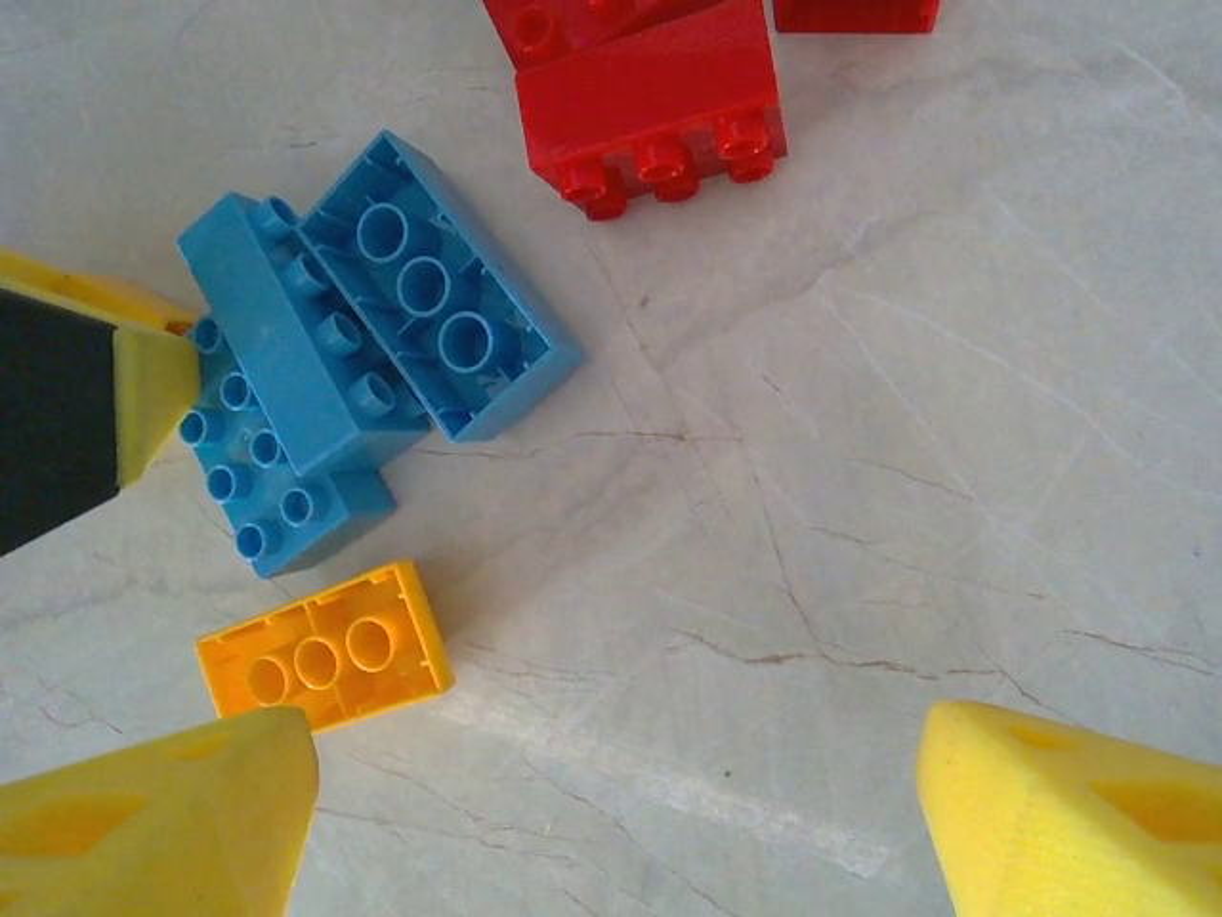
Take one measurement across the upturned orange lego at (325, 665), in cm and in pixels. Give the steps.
Real size ≈ 3.1 cm
Endpoints: (302, 601), (346, 723)
Size in pixels = √((346 - 302)² + (723 - 601)²) = 130 px
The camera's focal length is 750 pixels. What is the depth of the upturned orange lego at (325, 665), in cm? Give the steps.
Distance from the camera = focal length × real size / size in pixels = 750 × 3.1 / 130 = 17.9 cm
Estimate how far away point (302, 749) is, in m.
0.091
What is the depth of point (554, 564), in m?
0.181
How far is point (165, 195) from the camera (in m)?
0.210
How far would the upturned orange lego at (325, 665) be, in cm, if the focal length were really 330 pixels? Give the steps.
Distance from the camera = focal length × real size / size in pixels = 330 × 3.1 / 130 = 7.9 cm
